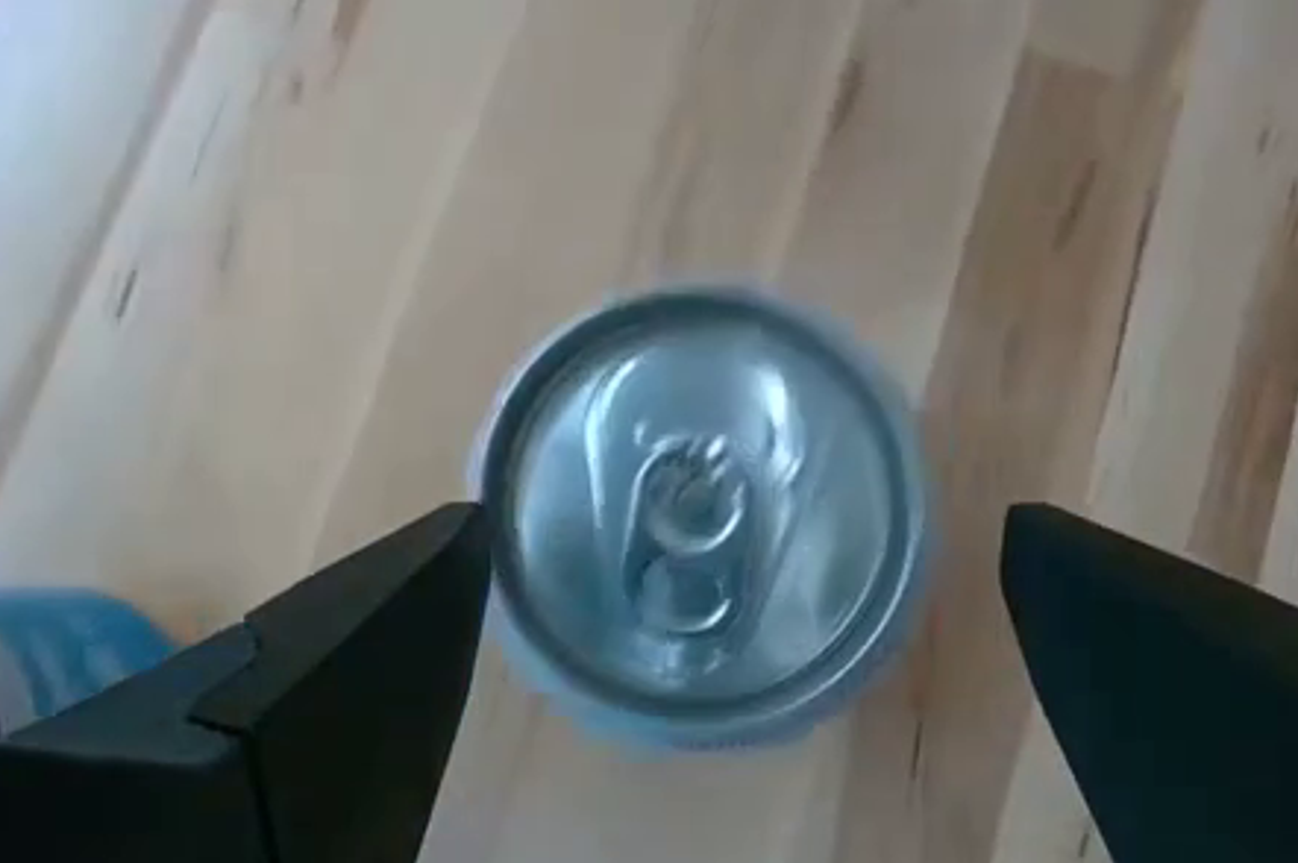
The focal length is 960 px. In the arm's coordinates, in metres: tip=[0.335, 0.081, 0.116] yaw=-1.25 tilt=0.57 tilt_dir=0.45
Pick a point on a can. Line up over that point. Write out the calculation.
Can: pixel (703, 476)
Going straight down, the gripper lands at: (760, 551)
Error right in the picture ≈ -0.007 m
Error up in the picture ≈ 0.009 m
Picture right, in the arm's axes = (cos(yaw), sin(yaw)) = (cos(-1.25), sin(-1.25)) = (0.315, -0.949)
Picture up, in the arm's axes = (-sin(yaw), cos(yaw)) = (0.949, 0.315)
Move = error right × picture right + error up × picture up = -0.007 × (0.315, -0.949) + 0.009 × (0.949, 0.315) = (0.006, 0.009) m
Goal = tip + move = (0.335, 0.081) + (0.006, 0.009) = (0.341, 0.090) m
Length of the move = √(0.006² + 0.009²) = 0.011 m
Lined up before the move (within 0.02 m)? 0.011 < 0.02, so yes
